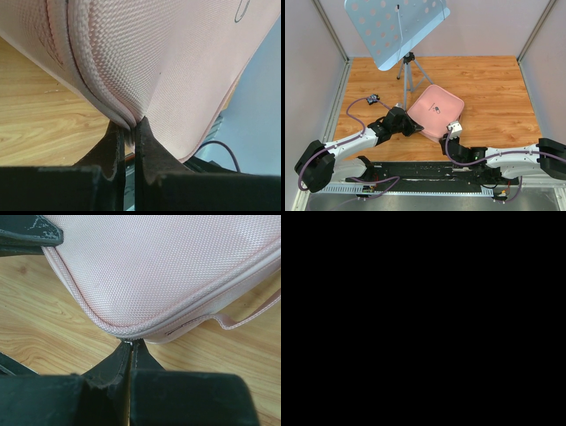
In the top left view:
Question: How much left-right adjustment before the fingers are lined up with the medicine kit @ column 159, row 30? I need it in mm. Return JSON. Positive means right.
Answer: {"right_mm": 14}

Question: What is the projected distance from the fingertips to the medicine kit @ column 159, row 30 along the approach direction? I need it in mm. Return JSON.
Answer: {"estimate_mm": 11}

